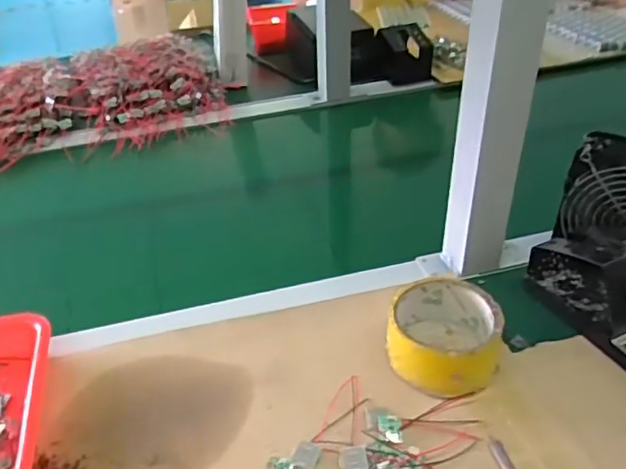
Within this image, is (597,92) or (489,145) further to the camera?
(597,92)

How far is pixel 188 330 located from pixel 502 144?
0.318m

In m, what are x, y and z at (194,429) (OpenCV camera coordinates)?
(-0.091, 0.150, 0.441)

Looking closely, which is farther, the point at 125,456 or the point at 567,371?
the point at 567,371

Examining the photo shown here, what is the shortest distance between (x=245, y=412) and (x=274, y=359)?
2.17 inches

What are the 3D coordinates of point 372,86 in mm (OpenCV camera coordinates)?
(97, -244, 967)

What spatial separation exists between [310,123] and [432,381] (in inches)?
27.12

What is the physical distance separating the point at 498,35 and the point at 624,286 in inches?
8.59

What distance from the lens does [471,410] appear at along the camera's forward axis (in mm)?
445

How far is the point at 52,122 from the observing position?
864mm

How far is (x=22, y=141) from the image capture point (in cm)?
83.4

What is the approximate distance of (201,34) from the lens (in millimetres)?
1267

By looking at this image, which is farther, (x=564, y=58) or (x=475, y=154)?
(x=564, y=58)

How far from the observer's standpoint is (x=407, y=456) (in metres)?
0.416

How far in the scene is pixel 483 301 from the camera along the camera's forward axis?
1.581ft

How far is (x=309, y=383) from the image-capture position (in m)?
0.466

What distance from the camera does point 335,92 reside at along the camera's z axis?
0.925 m

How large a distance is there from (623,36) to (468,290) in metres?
0.800

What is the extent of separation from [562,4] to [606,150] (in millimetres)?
829

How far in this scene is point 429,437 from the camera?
0.426 m

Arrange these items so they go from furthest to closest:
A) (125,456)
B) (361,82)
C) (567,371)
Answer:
(361,82), (567,371), (125,456)

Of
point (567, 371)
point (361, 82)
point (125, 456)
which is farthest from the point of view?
point (361, 82)

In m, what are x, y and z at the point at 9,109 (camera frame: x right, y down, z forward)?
(-0.461, -0.190, 0.855)
